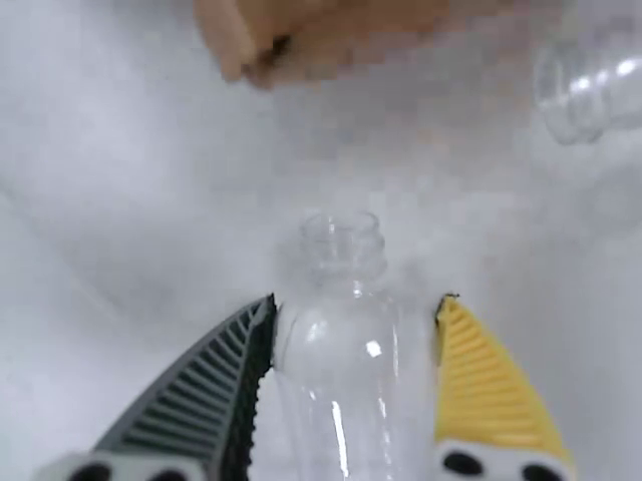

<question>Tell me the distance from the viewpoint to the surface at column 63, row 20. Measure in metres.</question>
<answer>Approximately 0.099m.</answer>
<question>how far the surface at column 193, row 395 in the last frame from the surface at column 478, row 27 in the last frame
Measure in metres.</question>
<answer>approx 0.099m</answer>
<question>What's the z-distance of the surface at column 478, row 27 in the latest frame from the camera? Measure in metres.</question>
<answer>Roughly 0.101m.</answer>
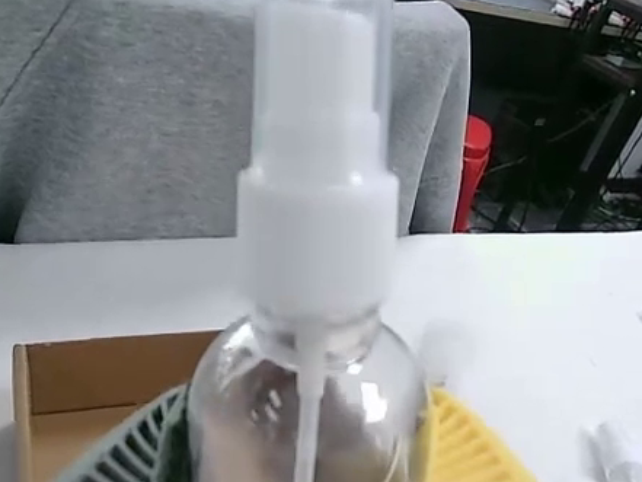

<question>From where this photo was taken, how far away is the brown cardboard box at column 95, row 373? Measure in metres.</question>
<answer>0.329m.</answer>
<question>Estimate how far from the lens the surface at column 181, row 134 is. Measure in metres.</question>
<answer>Looks like 0.450m.</answer>
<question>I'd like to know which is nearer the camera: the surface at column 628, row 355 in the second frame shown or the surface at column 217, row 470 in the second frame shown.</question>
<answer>That's the surface at column 217, row 470 in the second frame shown.</answer>
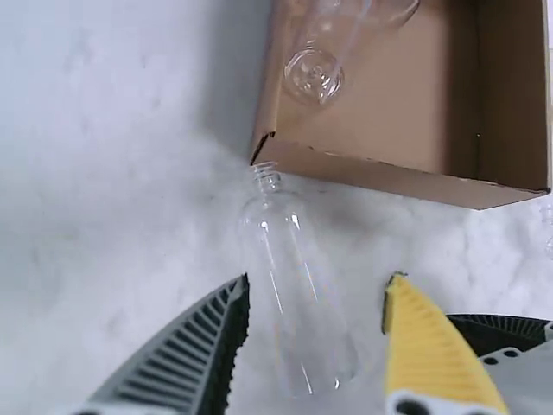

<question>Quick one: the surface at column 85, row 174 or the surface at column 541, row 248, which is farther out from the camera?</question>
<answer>The surface at column 541, row 248 sits farther back.</answer>
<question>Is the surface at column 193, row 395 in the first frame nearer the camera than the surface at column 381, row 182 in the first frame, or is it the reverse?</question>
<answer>The surface at column 193, row 395 in the first frame.</answer>
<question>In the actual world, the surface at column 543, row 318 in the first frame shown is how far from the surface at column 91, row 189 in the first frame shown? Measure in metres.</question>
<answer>About 0.133m, straight-line.</answer>
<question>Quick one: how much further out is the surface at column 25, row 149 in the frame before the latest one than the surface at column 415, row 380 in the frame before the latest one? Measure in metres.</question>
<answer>0.318m farther.</answer>
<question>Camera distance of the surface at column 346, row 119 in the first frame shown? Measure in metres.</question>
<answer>It's about 0.110m away.</answer>
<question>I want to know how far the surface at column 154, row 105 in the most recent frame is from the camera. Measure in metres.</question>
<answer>Somewhere near 0.217m.</answer>
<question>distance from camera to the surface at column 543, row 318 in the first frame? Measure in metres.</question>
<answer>0.138m, roughly.</answer>
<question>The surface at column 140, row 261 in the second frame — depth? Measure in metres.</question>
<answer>The surface at column 140, row 261 in the second frame sits about 0.455m away.</answer>
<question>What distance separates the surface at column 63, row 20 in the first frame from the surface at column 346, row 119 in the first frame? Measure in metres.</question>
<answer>Approximately 0.066m.</answer>
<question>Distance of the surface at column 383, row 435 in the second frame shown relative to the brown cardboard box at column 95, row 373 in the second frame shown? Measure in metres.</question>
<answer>0.267m</answer>
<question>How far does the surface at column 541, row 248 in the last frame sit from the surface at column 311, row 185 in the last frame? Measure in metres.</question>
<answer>Around 0.155m.</answer>
